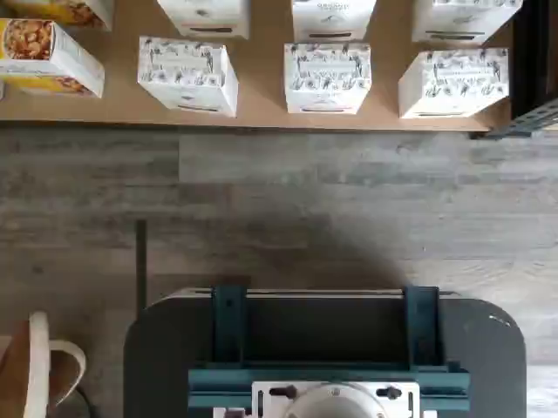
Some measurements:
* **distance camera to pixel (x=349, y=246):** 100 cm
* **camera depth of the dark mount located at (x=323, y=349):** 67 cm
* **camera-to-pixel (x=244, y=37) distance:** 92 cm
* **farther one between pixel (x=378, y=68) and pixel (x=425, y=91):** pixel (x=378, y=68)
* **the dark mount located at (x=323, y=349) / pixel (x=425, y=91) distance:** 38 cm
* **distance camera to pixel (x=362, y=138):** 100 cm
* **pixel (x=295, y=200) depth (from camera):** 100 cm
